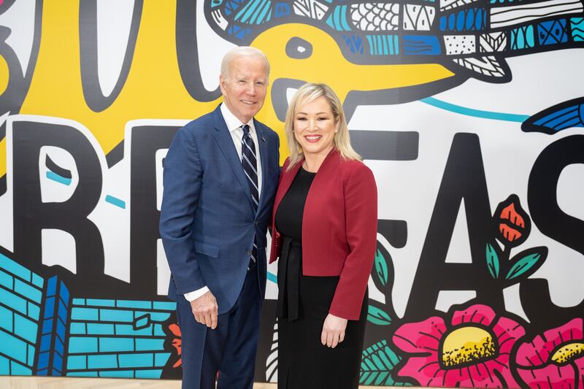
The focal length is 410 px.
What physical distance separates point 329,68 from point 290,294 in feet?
4.86

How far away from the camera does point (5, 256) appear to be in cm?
262

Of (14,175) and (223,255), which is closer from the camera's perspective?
(223,255)

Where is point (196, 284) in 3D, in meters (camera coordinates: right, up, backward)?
(-0.39, -0.37, -1.67)

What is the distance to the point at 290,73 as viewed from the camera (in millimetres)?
2521

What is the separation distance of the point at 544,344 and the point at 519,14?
2.09m

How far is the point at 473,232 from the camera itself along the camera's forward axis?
8.46 feet

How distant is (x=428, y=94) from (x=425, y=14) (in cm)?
48

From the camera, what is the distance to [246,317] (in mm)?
1906

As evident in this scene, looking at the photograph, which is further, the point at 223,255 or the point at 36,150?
the point at 36,150

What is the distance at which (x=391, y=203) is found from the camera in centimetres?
258

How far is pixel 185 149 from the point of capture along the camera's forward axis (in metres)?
1.68

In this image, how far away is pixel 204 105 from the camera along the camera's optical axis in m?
2.55

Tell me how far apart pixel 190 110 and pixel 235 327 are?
1377mm

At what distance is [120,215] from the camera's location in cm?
259

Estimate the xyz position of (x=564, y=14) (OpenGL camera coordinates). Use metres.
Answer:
(1.66, 1.10, -2.48)

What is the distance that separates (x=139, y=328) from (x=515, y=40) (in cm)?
298

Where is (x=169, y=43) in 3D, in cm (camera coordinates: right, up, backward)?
(-76, 93, -251)

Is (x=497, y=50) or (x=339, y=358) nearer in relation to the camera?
(x=339, y=358)

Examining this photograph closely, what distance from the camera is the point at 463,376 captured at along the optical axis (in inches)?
105

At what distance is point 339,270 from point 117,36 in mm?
2006
